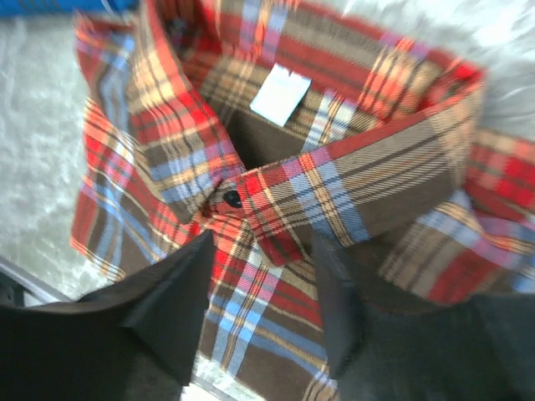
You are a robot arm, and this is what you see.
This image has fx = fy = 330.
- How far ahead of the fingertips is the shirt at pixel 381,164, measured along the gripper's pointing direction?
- Around 1.7 cm
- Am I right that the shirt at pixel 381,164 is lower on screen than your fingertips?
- No
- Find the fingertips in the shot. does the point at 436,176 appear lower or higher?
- Higher
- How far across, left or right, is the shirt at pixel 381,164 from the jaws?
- 5.0 cm right
